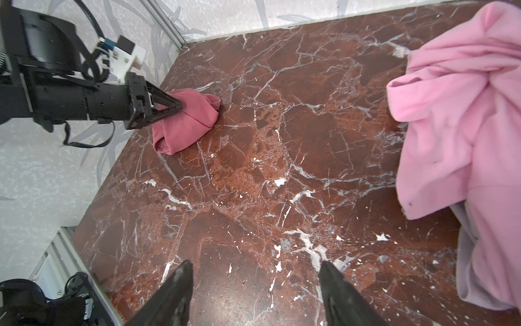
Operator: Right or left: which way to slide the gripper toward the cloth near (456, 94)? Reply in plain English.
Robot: Right.
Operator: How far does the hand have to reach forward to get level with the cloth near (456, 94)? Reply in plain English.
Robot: Approx. 14.9cm.
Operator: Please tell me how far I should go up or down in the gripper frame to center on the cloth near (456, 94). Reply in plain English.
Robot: 6.1cm up in the wrist view.
